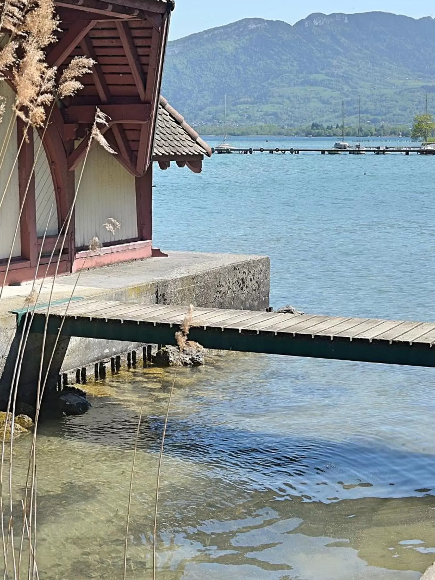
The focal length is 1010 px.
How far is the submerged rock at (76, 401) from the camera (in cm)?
855.5
